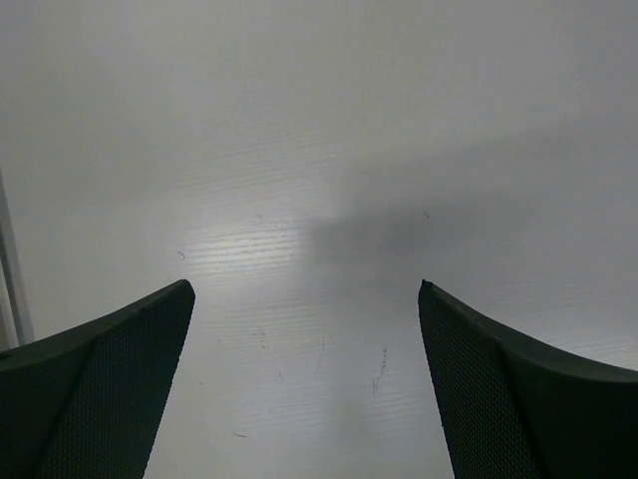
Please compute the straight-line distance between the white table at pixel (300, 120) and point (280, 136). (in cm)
Somewhere around 2.1 cm.
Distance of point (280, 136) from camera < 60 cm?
Yep.
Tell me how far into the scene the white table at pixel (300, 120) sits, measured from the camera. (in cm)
I'd say 32.8 cm.
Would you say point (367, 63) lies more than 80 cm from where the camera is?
Nope.
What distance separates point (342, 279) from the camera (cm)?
Roughly 33.4 cm.
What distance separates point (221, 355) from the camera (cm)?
About 34.7 cm.
